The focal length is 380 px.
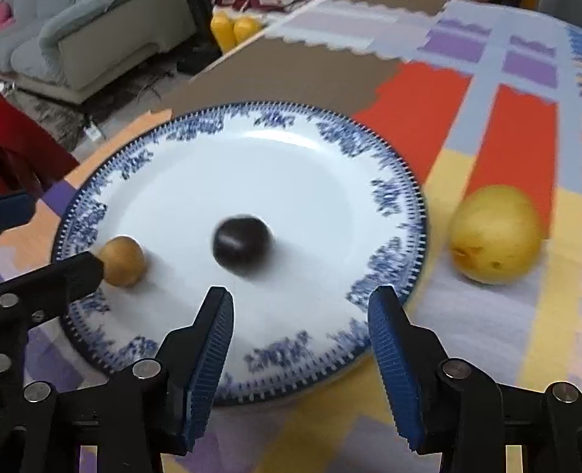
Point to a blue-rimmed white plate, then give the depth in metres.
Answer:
(295, 151), 0.247 metres

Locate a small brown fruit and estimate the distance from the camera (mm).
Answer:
(122, 260), 181 mm

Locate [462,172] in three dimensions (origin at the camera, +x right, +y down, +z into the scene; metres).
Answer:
(0.109, -0.039, 0.226)

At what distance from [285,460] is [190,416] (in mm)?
87

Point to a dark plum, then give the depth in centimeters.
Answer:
(240, 243), 17.7 centimeters

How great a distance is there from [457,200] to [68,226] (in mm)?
238

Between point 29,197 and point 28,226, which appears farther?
point 28,226

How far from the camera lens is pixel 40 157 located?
14.44 inches

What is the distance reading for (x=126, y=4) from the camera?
140.6 centimetres

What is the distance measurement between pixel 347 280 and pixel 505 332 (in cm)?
8.2

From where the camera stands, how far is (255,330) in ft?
0.556

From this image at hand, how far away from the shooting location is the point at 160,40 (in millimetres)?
1728

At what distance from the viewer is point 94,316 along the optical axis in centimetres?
17.2

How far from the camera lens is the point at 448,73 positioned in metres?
0.305

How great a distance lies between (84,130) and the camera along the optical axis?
1616 mm

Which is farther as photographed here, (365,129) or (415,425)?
(365,129)

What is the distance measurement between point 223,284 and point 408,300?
91mm

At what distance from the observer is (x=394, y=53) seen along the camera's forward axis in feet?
1.105

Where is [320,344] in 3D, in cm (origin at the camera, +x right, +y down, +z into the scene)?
(1.2, 4.5, 15.6)

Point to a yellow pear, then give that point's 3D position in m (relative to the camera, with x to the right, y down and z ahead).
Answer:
(497, 241), at (0.089, 0.004, 0.149)

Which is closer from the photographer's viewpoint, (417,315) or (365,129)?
(417,315)
